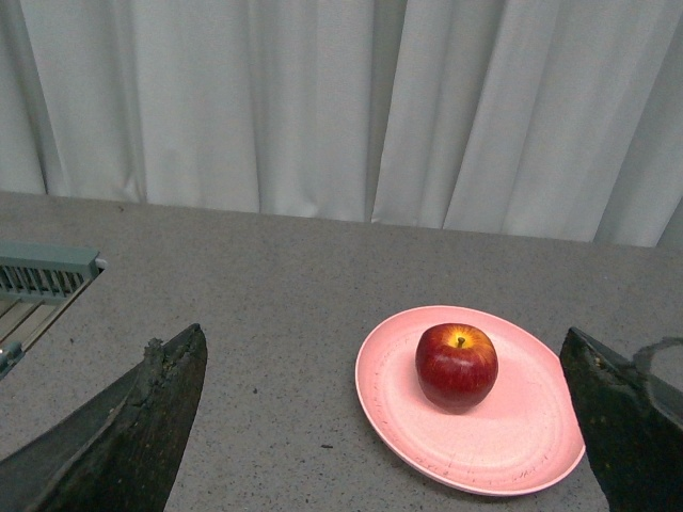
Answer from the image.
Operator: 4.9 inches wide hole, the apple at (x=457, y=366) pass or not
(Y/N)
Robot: Y
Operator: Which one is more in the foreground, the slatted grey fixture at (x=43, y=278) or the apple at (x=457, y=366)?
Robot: the apple
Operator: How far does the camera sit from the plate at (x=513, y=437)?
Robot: 15.7 inches
